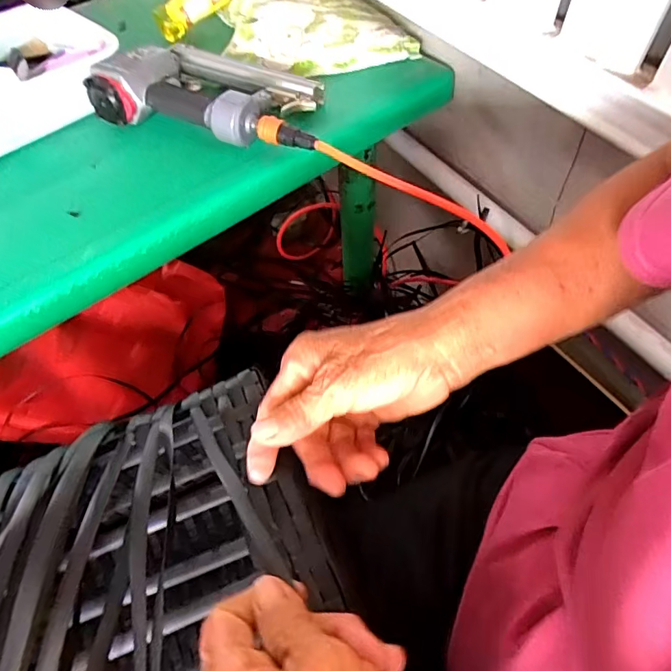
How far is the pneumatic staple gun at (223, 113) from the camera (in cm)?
56.6
